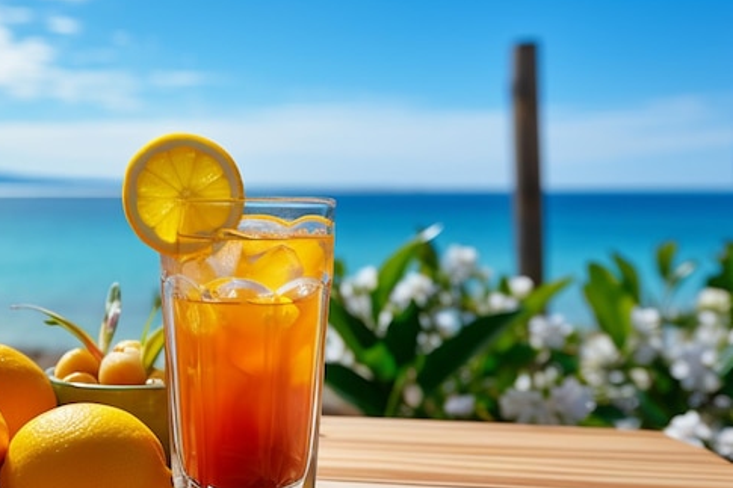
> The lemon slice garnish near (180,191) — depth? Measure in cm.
about 64.8cm
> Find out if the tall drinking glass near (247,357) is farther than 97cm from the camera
no
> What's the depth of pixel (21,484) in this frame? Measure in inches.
about 23.5in
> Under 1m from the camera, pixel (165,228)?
yes
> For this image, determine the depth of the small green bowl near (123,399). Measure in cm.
about 70.2cm
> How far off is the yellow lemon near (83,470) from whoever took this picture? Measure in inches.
about 23.1in
